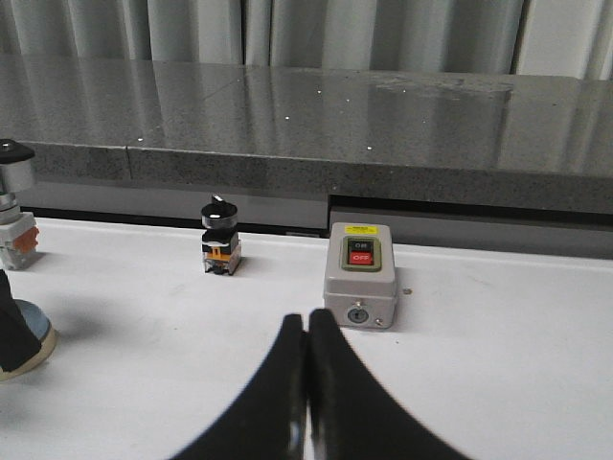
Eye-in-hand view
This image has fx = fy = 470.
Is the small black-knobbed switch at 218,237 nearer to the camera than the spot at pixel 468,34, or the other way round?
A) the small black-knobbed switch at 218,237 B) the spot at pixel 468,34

A

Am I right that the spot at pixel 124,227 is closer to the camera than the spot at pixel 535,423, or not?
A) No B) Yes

A

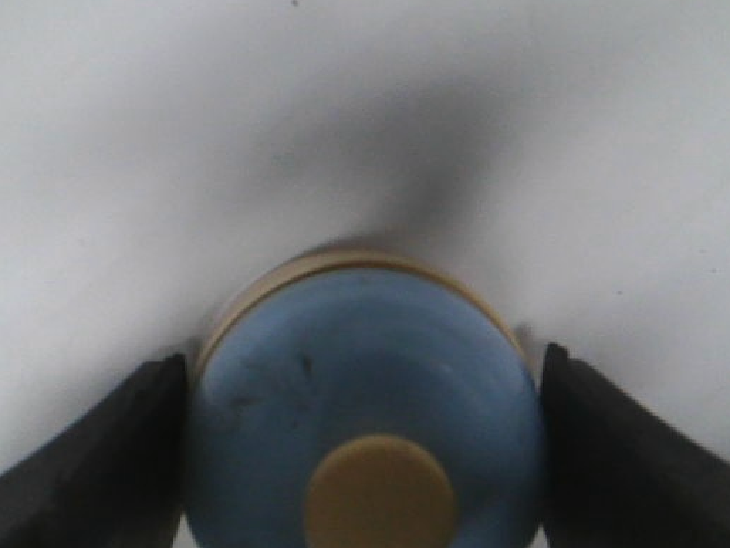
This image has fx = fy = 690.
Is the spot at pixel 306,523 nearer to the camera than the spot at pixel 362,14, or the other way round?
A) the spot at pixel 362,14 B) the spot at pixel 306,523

B

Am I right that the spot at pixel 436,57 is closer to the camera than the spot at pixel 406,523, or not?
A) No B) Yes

A

